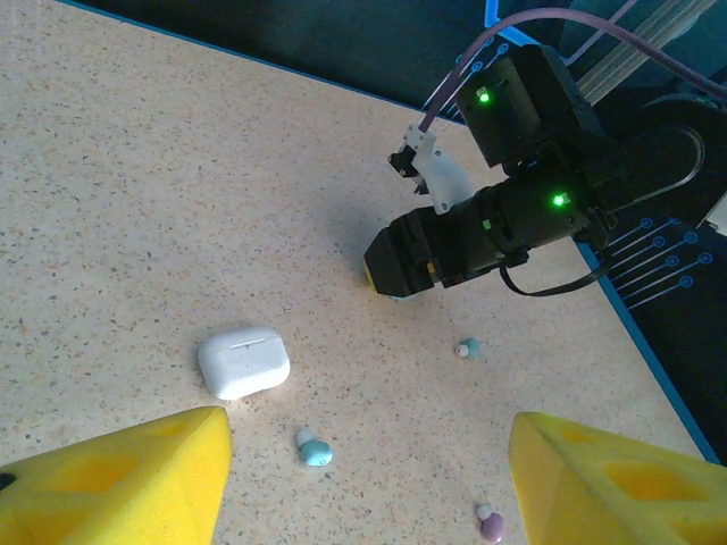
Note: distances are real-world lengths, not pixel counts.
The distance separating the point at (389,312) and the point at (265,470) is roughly 0.184 metres.
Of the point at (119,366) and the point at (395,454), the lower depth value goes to the point at (119,366).
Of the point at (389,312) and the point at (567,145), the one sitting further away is the point at (389,312).
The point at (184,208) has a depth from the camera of 0.353 metres.
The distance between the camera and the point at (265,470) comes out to 0.283 metres.
